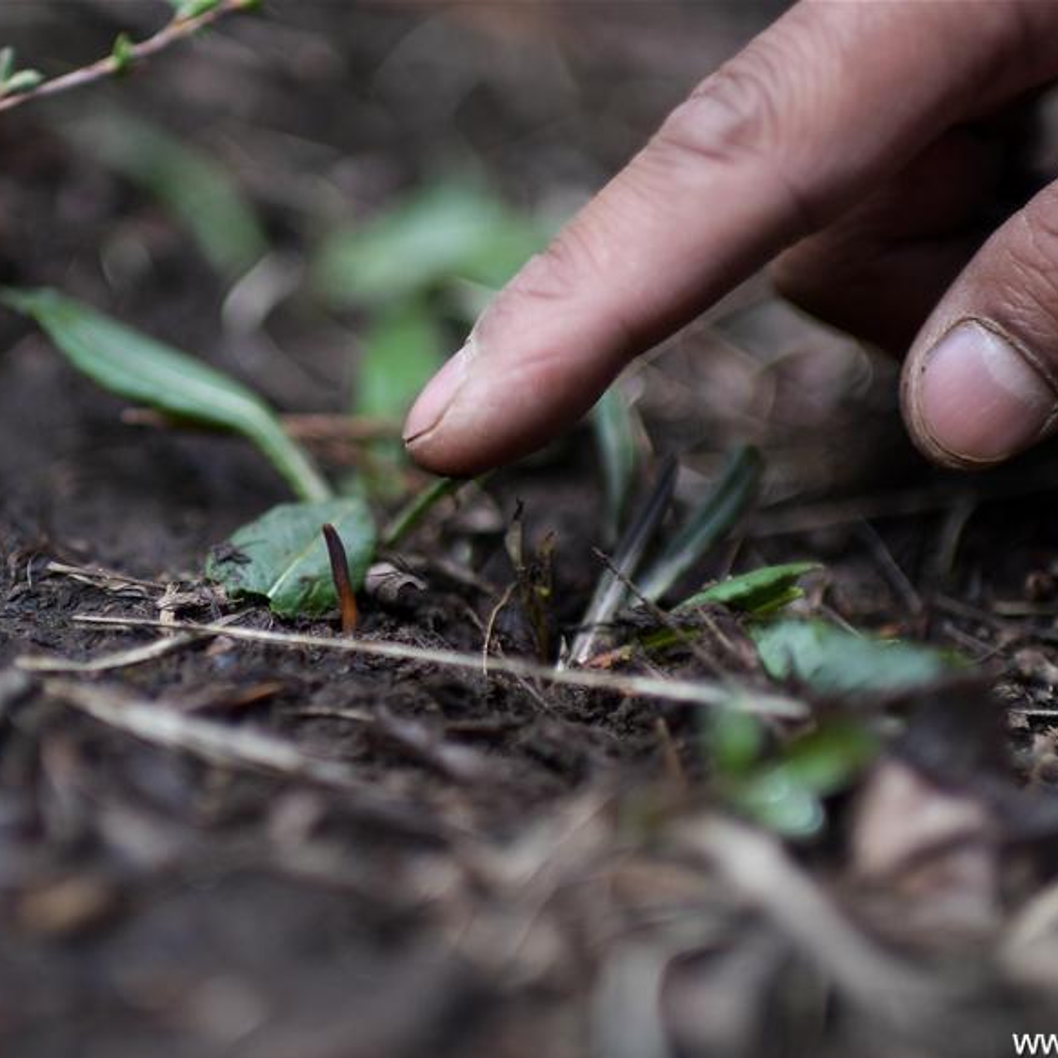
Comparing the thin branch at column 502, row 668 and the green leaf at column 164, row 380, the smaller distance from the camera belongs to the thin branch.
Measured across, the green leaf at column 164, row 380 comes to 0.8 cm.
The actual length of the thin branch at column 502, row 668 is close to 7.0 cm.
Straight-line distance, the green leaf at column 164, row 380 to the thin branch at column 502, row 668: 7.5 cm.
